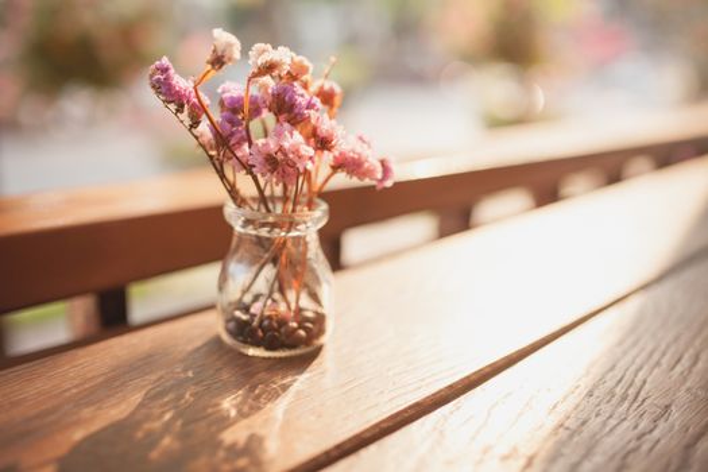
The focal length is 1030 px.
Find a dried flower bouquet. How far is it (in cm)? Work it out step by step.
Position in the image: (279, 177)
Edges: (255, 45), (290, 349)
Apparent size = sqrt((290 - 255)^2 + (349 - 45)^2) = 306 px
Real size: about 15.9 cm
Depth = focal length * real size / apparent size = 1030 * 15.9 / 306 = 53.5 cm
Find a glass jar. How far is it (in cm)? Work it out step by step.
Position in the image: (275, 282)
Edges: (271, 356), (274, 205)
Apparent size = sqrt((274 - 271)^2 + (356 - 205)^2) = 151 px
Real size: about 8.1 cm
Depth = focal length * real size / apparent size = 1030 * 8.1 / 151 = 55.3 cm
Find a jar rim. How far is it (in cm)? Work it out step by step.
Position in the image: (278, 217)
Edges: (224, 213), (328, 215)
Apparent size = sqrt((328 - 224)^2 + (215 - 213)^2) = 104 px
Real size: about 5.4 cm
Depth = focal length * real size / apparent size = 1030 * 5.4 / 104 = 53.5 cm
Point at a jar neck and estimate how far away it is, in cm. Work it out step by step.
Position in the image: (277, 221)
Edges: (227, 221), (327, 220)
Apparent size = sqrt((327 - 227)^2 + (221 - 220)^2) = 100 px
Real size: about 5.2 cm
Depth = focal length * real size / apparent size = 1030 * 5.2 / 100 = 53.6 cm
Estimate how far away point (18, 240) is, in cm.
58.5
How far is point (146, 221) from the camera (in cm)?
64.6
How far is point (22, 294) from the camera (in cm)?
59.5
